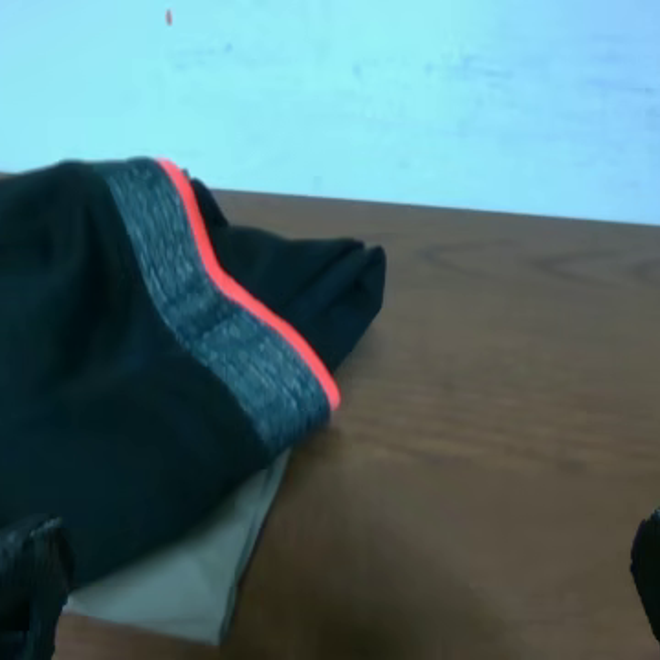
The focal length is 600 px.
- how far till the fingertips are even with the dark fabric at pixel [98, 431]
I need it in cm.
- ~12.1 cm.
- How far must the arm move sideways so the gripper is aligned with the dark fabric at pixel [98, 431] in cm?
- Left 10.1 cm.
